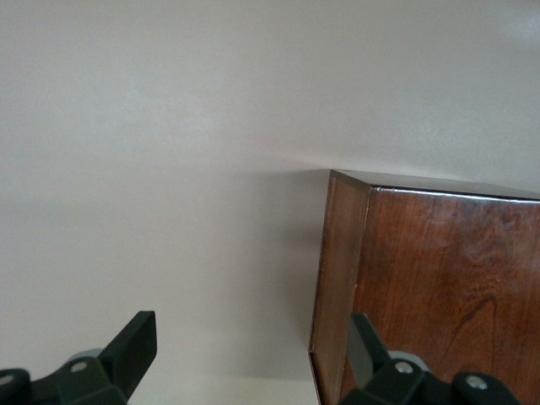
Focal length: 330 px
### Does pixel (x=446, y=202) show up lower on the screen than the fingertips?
No.

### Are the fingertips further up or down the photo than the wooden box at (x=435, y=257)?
The fingertips are further down in the photo.

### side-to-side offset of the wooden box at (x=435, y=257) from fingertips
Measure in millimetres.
192mm to the right to line up with the wooden box at (x=435, y=257).

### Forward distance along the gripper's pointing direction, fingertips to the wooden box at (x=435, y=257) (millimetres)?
About 198mm, forward only.

